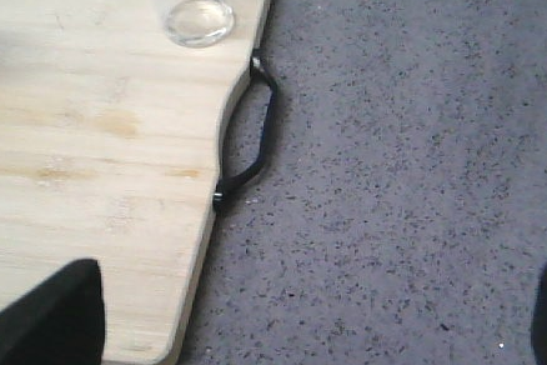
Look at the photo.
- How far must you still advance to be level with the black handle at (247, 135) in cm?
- 23.0 cm
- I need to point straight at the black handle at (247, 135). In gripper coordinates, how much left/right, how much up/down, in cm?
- left: 4.4 cm, down: 5.3 cm
